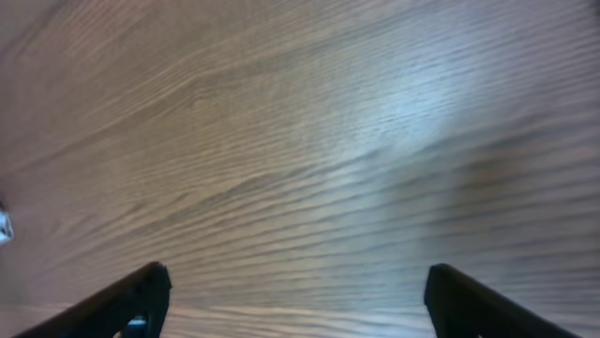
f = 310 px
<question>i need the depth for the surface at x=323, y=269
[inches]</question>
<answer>9.8 in</answer>
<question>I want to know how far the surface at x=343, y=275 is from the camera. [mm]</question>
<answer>241 mm</answer>
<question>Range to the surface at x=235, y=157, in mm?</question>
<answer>273 mm</answer>
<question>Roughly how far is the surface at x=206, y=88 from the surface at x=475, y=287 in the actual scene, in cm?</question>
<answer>26.1 cm</answer>
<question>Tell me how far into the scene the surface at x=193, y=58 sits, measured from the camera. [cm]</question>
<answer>28.0 cm</answer>
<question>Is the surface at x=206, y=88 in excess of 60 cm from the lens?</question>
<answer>no</answer>
